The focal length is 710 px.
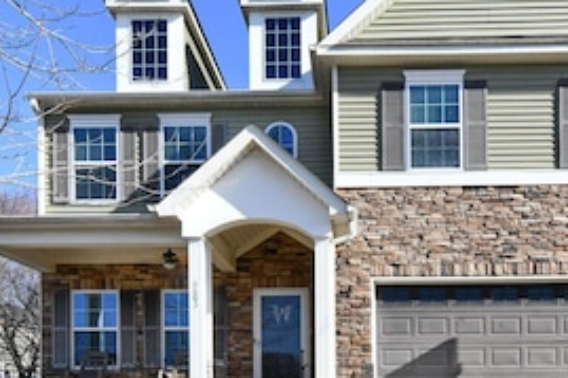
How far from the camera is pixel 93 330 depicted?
1411 cm

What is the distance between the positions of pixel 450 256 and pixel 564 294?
204 centimetres

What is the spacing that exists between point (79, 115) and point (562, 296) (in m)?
9.66

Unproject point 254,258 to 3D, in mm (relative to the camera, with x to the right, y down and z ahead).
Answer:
(-527, 1316, 13265)

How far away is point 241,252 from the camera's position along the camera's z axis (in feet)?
43.2

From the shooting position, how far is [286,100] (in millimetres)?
13748

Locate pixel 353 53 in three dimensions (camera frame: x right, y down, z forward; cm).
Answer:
(120, -223, 1207)

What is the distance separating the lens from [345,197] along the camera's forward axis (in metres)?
12.0

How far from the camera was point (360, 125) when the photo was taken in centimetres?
1221

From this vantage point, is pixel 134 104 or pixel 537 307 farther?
pixel 134 104

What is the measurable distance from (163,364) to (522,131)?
8.02 meters

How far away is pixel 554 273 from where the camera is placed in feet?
37.1

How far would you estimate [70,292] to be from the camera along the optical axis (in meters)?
14.3

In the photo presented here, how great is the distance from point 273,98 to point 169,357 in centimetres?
540

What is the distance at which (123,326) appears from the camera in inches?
553

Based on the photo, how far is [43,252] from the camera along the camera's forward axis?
13.5m

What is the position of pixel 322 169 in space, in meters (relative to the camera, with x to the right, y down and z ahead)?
(0.76, -0.35, 13.69)

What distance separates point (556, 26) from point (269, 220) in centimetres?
614

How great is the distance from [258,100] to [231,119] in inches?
26.5

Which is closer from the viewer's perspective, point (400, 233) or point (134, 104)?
point (400, 233)

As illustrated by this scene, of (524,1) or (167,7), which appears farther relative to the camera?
(167,7)
